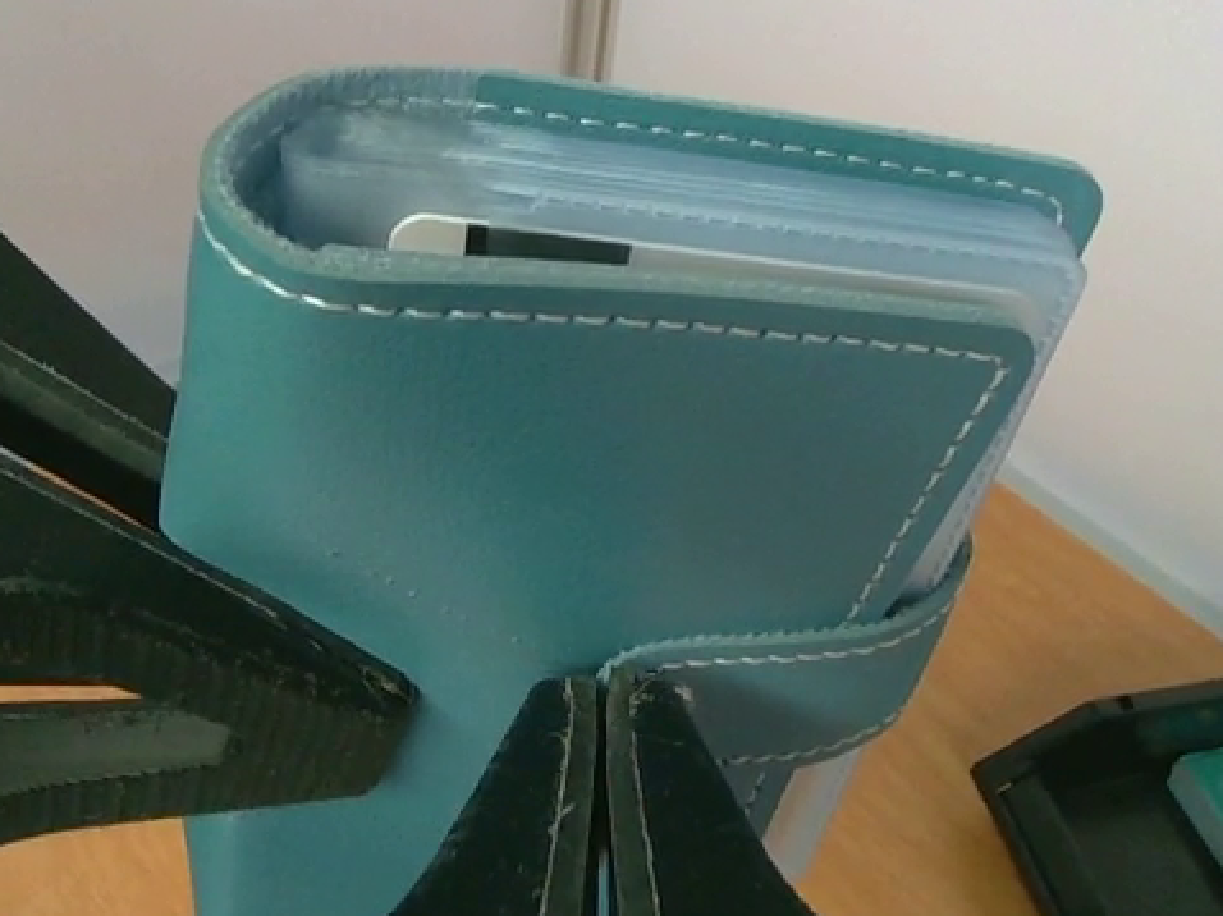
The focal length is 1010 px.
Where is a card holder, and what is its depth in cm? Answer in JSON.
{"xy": [518, 472], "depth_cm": 8.0}
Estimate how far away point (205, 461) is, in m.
0.081
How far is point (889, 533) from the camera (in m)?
0.088
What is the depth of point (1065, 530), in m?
0.622
